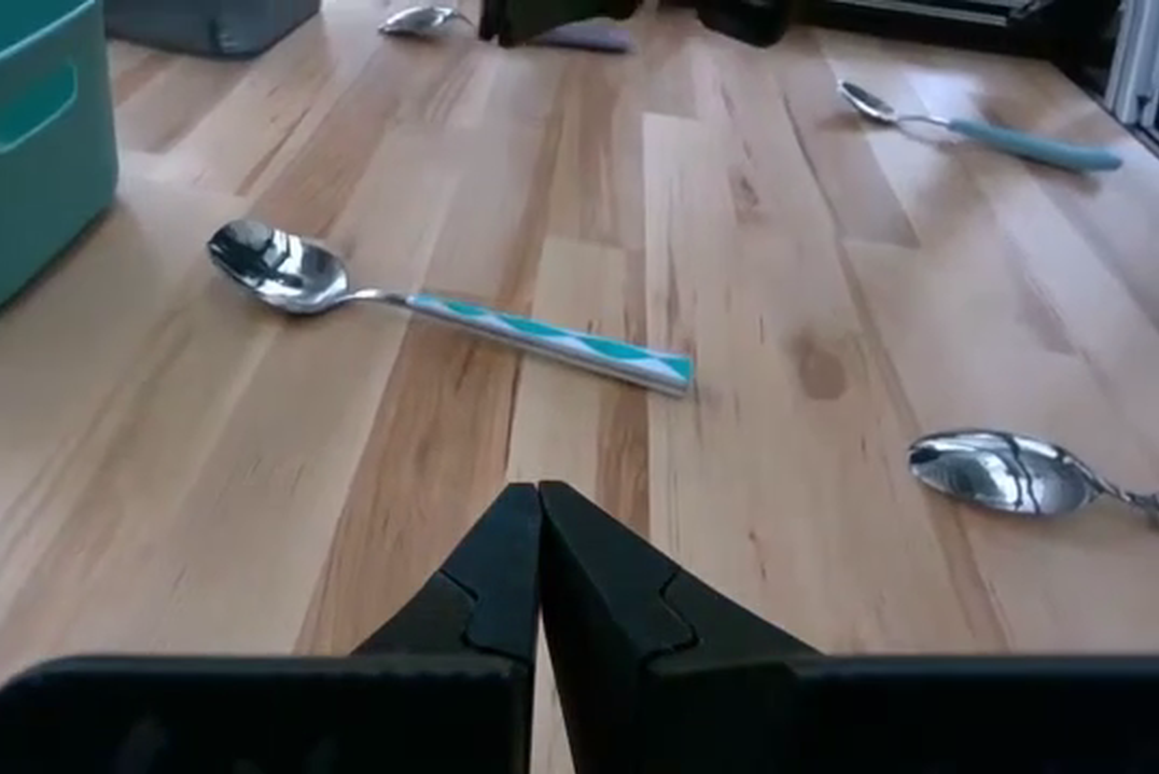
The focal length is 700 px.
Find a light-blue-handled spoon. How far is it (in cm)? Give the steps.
Location: (270, 259)
Opposite edges: (210, 247), (676, 394)
Apparent size = sqrt((676 - 210)**2 + (394 - 247)**2) = 489 px
Actual size ~ 17.3 cm
Depth = focal length * actual size / apparent size = 700 * 17.3 / 489 = 24.8 cm
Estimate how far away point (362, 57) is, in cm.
41.8
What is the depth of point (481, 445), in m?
0.219
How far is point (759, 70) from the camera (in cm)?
46.2
